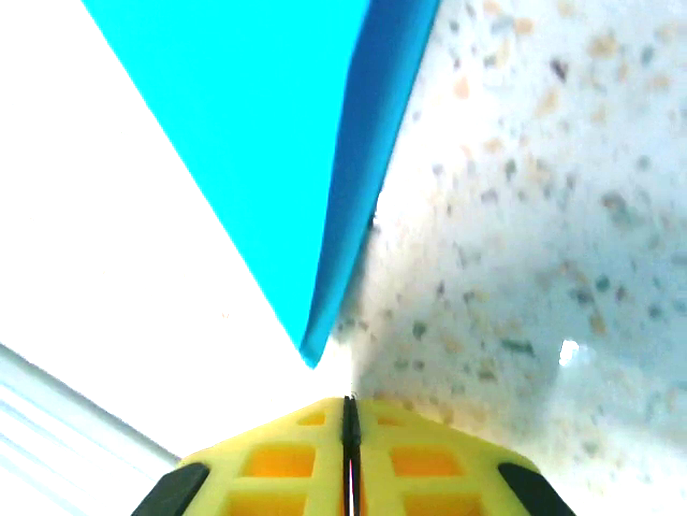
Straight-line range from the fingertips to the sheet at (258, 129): six centimetres.
